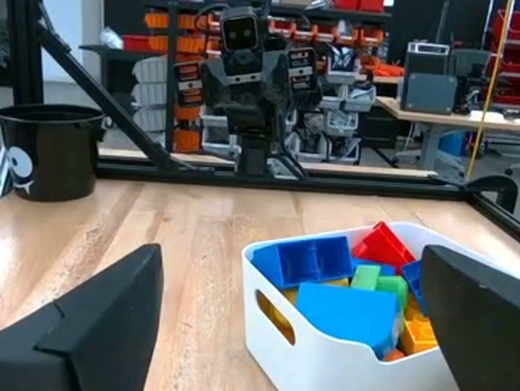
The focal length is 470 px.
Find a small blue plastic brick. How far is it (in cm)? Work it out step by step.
Pixel: (352, 314)
Endpoints: (303, 315), (399, 326)
Span in pixels = √((399 − 303)² + (326 − 315)²) = 97 px
True span ≈ 6.0 cm
Distance from the camera = focal length × true span ÷ span in pixels = 470 × 6.0 ÷ 97 = 29.1 cm
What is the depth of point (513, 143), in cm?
428.2
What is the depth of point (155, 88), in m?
2.739
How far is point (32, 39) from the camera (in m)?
0.702
